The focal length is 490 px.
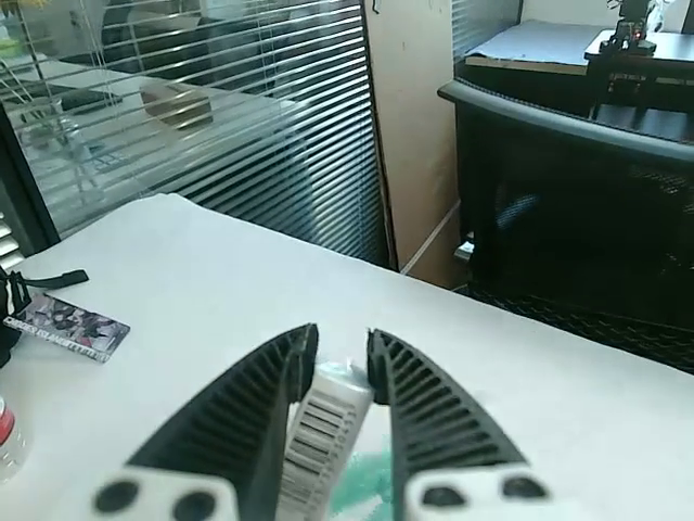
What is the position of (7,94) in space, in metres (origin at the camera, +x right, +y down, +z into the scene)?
(-0.429, -0.203, 0.595)

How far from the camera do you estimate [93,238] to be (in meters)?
0.668

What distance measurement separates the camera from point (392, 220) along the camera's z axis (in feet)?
3.958

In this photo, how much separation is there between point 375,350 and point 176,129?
0.787 meters

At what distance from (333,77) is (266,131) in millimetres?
228

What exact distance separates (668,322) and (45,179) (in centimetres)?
79.8

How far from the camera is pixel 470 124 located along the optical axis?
1.674 feet

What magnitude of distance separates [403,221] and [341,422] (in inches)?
44.78

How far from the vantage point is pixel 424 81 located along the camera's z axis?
123.6 cm

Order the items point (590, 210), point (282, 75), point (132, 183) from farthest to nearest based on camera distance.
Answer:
point (282, 75), point (132, 183), point (590, 210)

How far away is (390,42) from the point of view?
1.077 metres

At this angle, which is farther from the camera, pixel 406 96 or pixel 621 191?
pixel 406 96

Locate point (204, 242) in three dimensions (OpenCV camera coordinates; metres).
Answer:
(-0.203, -0.024, 0.648)

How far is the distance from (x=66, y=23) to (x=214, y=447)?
727 millimetres

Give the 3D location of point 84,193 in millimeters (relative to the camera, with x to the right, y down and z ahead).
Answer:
(-396, -97, 711)

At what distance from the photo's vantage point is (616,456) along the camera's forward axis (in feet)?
1.211

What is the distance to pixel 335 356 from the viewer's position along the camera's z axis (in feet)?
1.536

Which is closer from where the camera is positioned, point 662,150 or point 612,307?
point 662,150

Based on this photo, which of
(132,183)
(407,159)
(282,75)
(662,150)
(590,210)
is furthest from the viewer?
(407,159)

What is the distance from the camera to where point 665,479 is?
0.353m

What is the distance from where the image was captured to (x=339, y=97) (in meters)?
1.123

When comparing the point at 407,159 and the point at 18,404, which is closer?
the point at 18,404

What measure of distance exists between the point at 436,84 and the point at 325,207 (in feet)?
1.488
